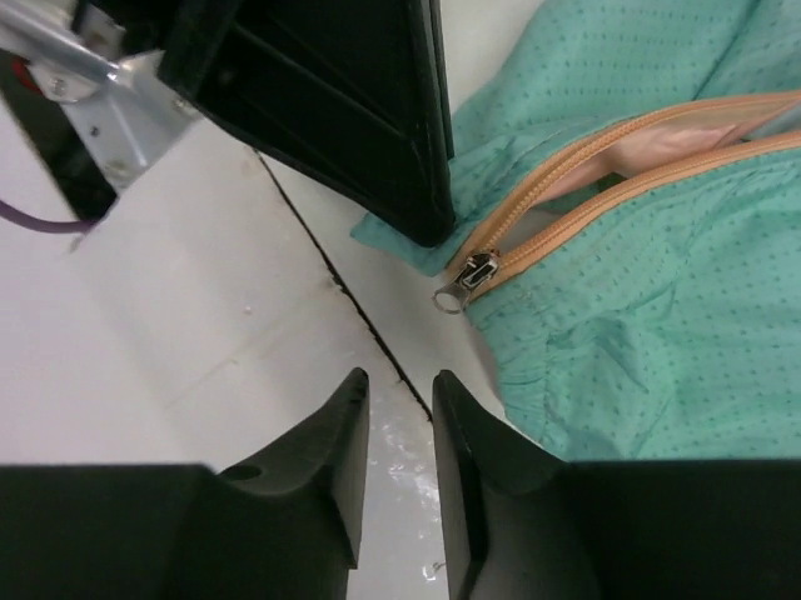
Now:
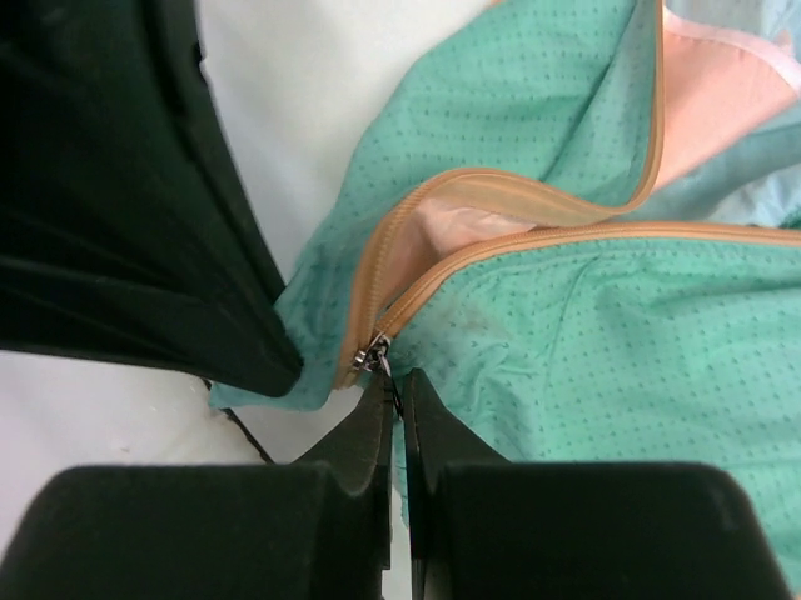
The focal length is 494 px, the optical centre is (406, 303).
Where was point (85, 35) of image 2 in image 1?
moved
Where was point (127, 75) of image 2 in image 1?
moved
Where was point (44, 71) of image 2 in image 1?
moved
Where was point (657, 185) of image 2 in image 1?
out of view
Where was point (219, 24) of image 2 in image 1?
out of view
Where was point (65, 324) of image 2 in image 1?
[280, 90]
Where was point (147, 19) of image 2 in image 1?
moved
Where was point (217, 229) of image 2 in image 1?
moved
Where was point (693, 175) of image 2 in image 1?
out of view
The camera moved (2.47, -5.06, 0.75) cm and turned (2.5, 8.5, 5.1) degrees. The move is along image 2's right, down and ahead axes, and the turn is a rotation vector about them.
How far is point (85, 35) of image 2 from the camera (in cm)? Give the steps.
Same point in image 1: it moved, so can't triangulate
Estimated depth ≈ 7.8 cm
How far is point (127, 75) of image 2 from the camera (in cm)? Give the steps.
Same point in image 1: it moved, so can't triangulate
Estimated depth ≈ 8.7 cm
